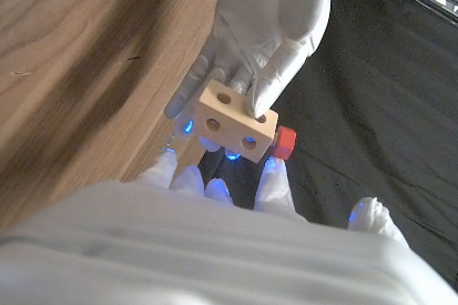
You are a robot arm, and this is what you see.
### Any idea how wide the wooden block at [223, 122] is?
4.1 cm

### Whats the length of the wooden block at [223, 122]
6.6 cm

